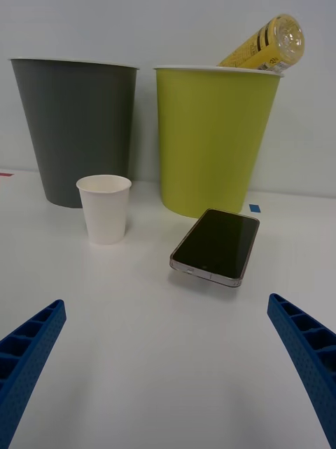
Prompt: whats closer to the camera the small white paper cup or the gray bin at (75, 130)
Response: the small white paper cup

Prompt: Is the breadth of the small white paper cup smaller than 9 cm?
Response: yes

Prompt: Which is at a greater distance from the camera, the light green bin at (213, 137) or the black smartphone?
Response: the light green bin

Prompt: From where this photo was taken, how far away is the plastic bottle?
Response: 34.9 cm

